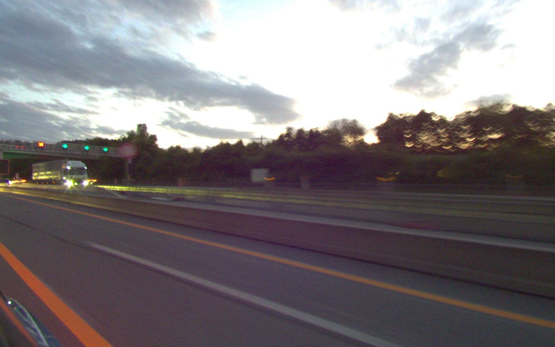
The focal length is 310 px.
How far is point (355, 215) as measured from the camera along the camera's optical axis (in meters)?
10.7

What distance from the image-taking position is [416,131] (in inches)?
1803

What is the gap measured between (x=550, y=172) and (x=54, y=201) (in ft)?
117

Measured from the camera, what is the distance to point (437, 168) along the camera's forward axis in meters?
29.8

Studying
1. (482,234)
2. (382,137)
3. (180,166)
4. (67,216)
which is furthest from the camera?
(180,166)

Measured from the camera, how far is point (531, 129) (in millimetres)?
39853

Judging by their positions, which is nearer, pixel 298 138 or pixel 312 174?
pixel 312 174

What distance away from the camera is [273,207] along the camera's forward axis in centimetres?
1410

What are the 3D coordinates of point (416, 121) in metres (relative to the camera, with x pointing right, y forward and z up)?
(20.85, 46.08, 7.49)

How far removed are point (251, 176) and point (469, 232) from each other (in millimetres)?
37644

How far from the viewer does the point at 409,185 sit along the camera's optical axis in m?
27.9

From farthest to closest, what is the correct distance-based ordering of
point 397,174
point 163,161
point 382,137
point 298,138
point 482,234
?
point 163,161 > point 298,138 > point 382,137 > point 397,174 > point 482,234

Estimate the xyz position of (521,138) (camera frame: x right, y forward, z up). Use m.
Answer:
(31.40, 39.51, 4.44)

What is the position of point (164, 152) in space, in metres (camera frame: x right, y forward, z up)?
(-28.75, 78.66, 5.13)

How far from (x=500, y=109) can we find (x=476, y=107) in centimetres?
439

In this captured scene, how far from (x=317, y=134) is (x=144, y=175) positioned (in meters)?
38.8

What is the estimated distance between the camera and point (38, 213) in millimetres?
12423

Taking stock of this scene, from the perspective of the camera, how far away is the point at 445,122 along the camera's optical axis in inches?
1817

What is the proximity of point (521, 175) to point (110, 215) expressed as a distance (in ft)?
98.6

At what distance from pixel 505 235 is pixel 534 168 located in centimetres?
2404

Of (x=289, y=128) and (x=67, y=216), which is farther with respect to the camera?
(x=289, y=128)

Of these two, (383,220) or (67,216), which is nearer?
(383,220)

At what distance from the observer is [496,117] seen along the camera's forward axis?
1576 inches
